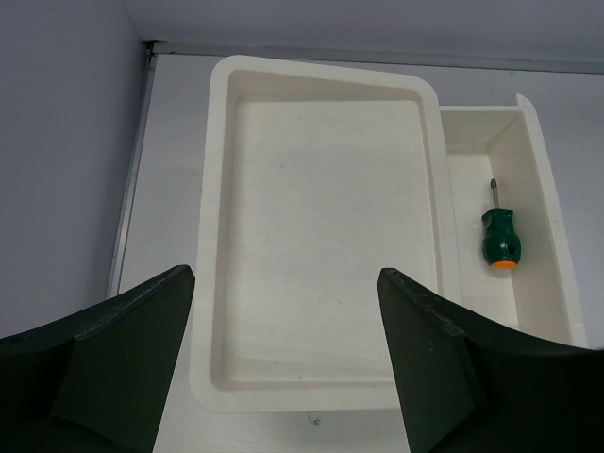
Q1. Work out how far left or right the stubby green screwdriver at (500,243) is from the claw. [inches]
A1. Right: 7.8 inches

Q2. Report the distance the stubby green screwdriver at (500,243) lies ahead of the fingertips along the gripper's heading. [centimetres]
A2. 13.2 centimetres

